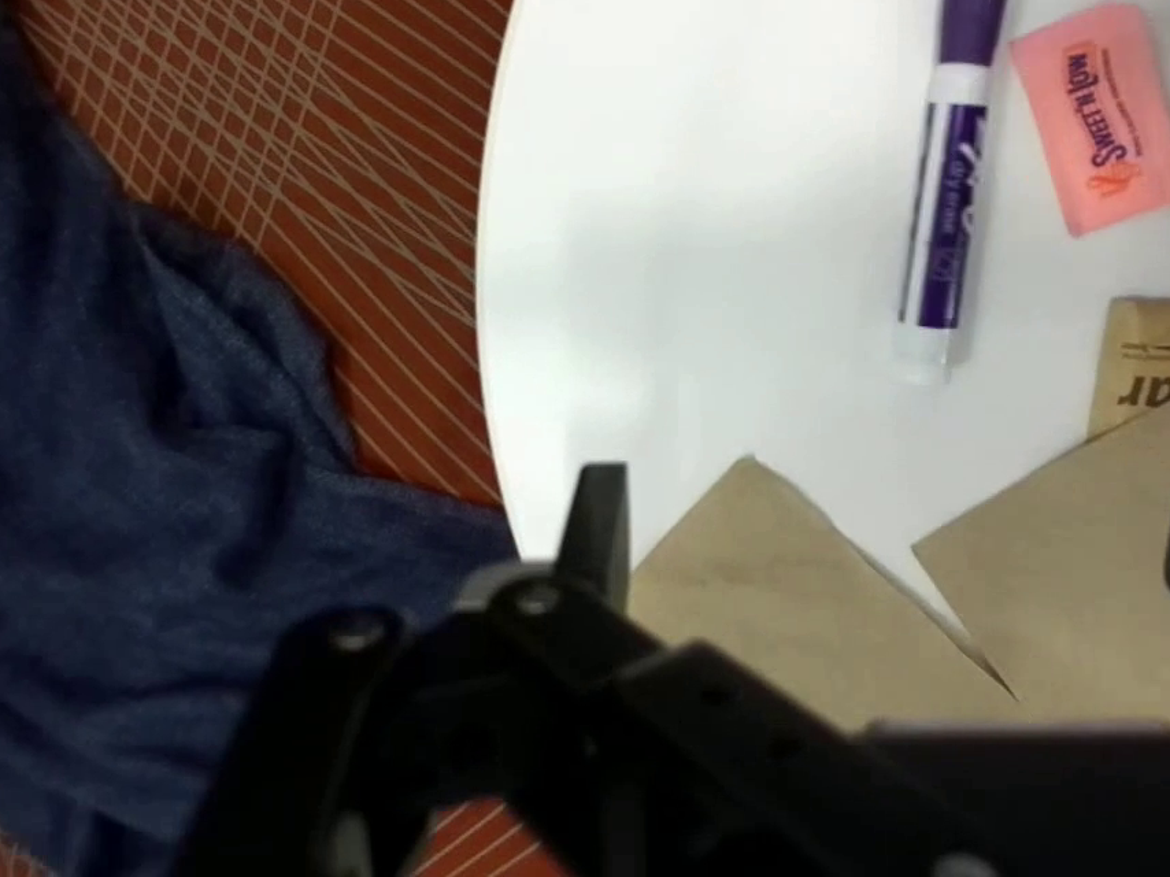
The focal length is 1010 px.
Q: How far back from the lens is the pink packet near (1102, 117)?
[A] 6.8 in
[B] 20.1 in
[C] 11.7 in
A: [C] 11.7 in
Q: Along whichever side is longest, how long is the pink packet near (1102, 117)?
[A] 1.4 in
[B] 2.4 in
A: [B] 2.4 in
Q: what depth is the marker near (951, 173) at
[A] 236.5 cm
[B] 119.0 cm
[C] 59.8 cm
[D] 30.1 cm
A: [D] 30.1 cm
